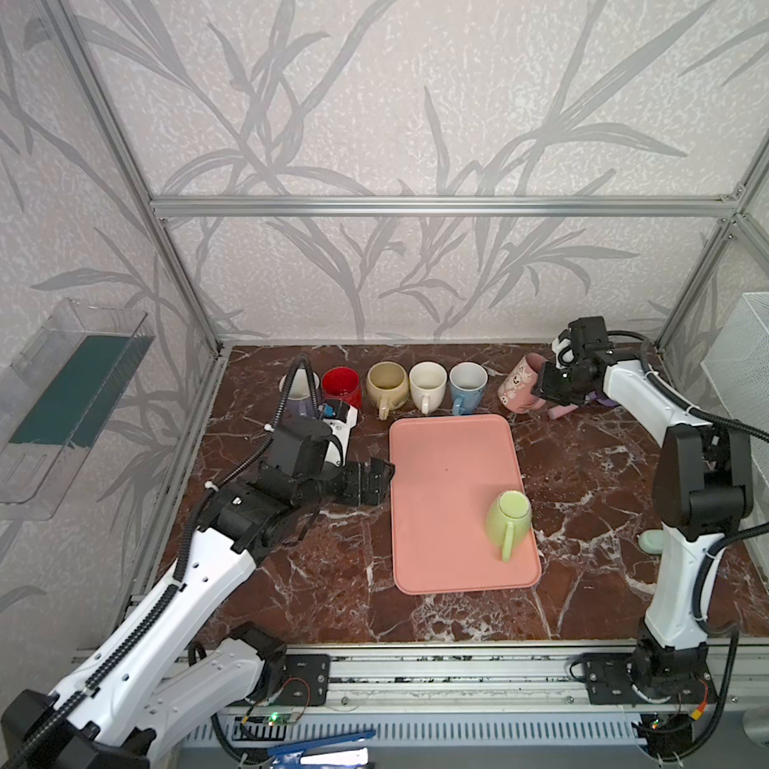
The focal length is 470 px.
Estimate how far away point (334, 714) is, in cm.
73.0
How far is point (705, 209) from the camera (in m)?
0.965
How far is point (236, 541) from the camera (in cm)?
48.4
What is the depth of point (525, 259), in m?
1.098
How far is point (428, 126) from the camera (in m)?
0.871
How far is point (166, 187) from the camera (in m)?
0.949
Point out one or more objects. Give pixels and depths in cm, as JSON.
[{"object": "beige speckled round mug", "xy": [384, 382], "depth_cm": 110.6}, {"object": "aluminium front rail", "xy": [474, 693], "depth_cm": 74.4}]
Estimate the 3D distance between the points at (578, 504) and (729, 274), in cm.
60.8
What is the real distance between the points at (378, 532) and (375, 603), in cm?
12.8
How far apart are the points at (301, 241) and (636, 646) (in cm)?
98.0
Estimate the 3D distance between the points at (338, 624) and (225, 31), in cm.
99.6
